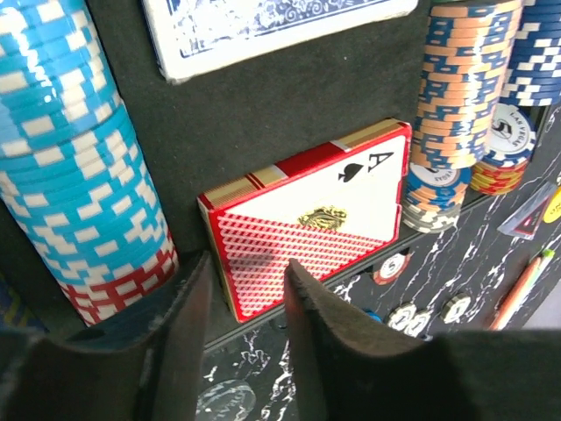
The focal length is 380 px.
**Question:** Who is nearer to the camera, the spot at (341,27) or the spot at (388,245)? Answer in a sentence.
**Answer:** In the depth comparison of the spot at (341,27) and the spot at (388,245), the closer one is the spot at (341,27).

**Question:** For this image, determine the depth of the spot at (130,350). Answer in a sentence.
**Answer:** The distance between the camera and the spot at (130,350) comes out to 65 millimetres.

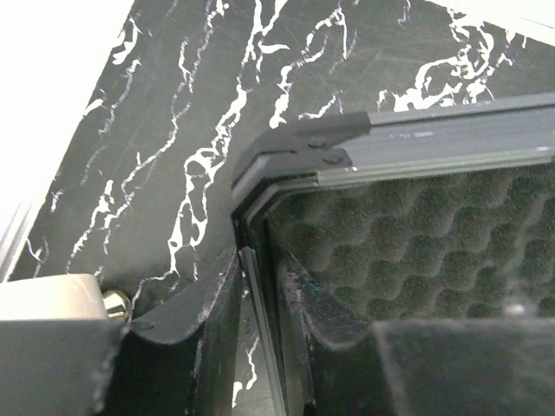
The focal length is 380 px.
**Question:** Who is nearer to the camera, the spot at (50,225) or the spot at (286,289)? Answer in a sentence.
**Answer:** In the depth comparison of the spot at (50,225) and the spot at (286,289), the closer one is the spot at (286,289).

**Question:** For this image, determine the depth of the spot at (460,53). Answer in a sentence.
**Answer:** The distance between the camera and the spot at (460,53) comes out to 292 millimetres.

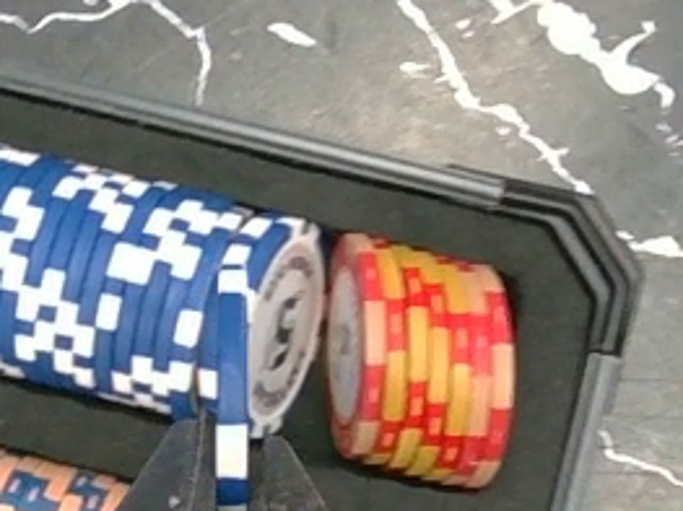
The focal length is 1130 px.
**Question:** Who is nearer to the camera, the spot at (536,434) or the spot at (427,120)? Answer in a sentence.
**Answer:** In the depth comparison of the spot at (536,434) and the spot at (427,120), the closer one is the spot at (536,434).

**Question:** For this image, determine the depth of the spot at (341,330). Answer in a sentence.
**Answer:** The distance between the camera and the spot at (341,330) comes out to 187 millimetres.

